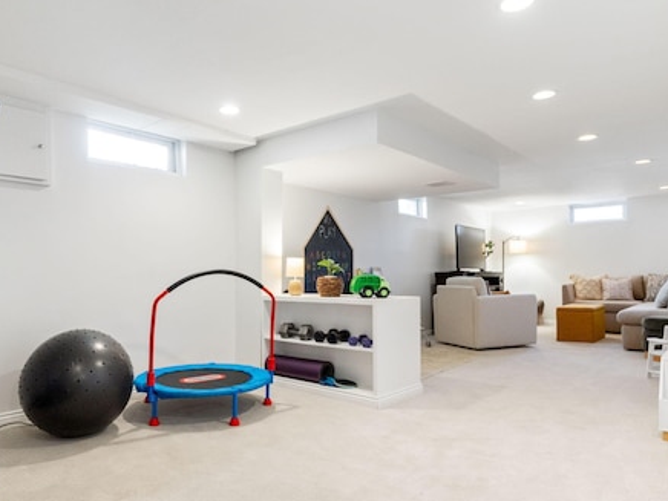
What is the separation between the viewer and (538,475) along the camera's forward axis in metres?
2.53

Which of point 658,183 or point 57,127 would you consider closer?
point 57,127

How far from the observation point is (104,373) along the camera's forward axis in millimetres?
2823

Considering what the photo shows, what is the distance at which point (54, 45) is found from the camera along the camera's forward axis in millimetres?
2641

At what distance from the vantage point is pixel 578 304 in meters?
8.33

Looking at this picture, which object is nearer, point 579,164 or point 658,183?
point 579,164

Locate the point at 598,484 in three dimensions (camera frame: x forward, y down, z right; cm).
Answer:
(244, 112, 124)

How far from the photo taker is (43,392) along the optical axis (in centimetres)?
267

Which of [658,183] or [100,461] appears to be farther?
[658,183]

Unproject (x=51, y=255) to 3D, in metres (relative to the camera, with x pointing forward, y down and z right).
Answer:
(3.43, 0.03, -2.09)

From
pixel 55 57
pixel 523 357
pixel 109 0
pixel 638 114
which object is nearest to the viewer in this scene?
pixel 109 0

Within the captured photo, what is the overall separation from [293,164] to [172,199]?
1151 mm

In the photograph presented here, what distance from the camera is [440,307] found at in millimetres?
7170

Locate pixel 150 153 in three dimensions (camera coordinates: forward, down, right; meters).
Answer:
(4.34, -0.87, -1.66)

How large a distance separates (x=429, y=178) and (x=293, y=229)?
1546 millimetres

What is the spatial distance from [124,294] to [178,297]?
53cm

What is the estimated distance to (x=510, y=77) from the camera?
11.2 ft

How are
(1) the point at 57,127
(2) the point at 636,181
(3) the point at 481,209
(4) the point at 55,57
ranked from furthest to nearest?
(3) the point at 481,209
(2) the point at 636,181
(1) the point at 57,127
(4) the point at 55,57

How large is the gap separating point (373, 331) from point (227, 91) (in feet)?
6.85

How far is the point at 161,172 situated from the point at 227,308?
4.71ft

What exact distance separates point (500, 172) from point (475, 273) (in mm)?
2647

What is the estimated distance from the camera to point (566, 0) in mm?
2507

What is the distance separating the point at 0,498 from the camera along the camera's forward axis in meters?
2.03
